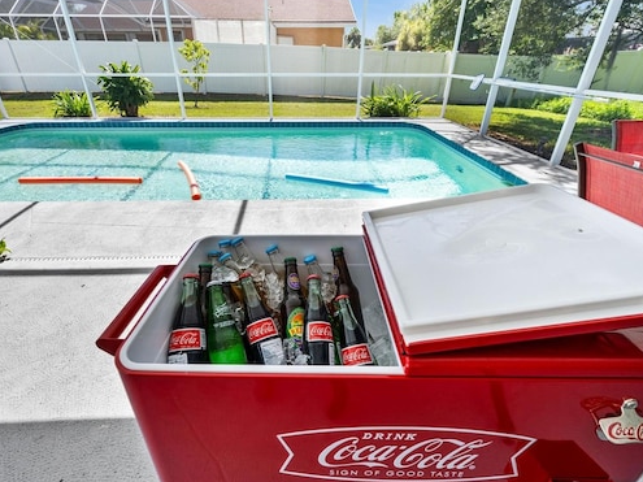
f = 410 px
[INFO] nearer of the surface at (x=420, y=403) and the glass soda bottle located at (x=292, y=315): the surface at (x=420, y=403)
[INFO] front-most of the surface at (x=578, y=360), the green glass bottle located at (x=222, y=328): the surface at (x=578, y=360)
[INFO] the surface at (x=269, y=429) z-depth: 57.5 cm
[INFO] the surface at (x=579, y=429) distance from lens: 55.3 cm
[INFO] measured distance the green glass bottle located at (x=222, y=328) to the glass soda bottle located at (x=292, y=315): 12.3 cm
[INFO] dist the surface at (x=269, y=429) to the surface at (x=579, y=429): 41.8 cm
[INFO] spatial distance the surface at (x=578, y=360) to the surface at (x=420, y=403): 20.2 cm
